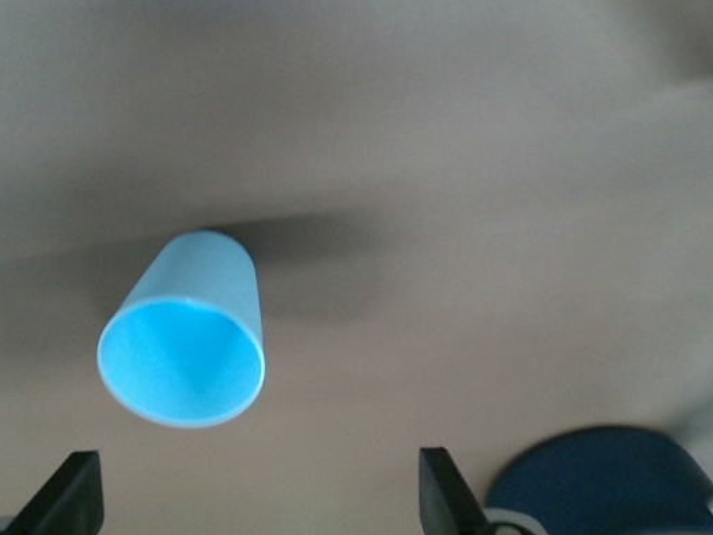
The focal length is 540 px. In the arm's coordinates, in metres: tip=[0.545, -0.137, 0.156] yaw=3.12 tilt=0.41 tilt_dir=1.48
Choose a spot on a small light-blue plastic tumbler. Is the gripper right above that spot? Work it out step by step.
Small light-blue plastic tumbler: at (180, 347)
Spot straight below the gripper: (282, 219)
Offset right in the image ≈ -0.060 m
Offset up in the image ≈ -0.066 m
Image right, in the arm's axes = (cos(yaw), sin(yaw)) = (cos(3.12), sin(3.12)) = (-1.000, 0.022)
Image up, in the arm's axes = (-sin(yaw), cos(yaw)) = (-0.022, -1.000)
Move = offset right * image right + offset up * image up = -0.060 * (-1.000, 0.022) + (-0.066) * (-0.022, -1.000) = (0.061, 0.065) m
Goal = tip + move = (0.545, -0.137) + (0.061, 0.065) = (0.606, -0.072) m
Distance to move = sqrt(0.061^2 + 0.065^2) = 0.089 m
Lined up (within 0.02 m)? 0.089 >= 0.02, so no
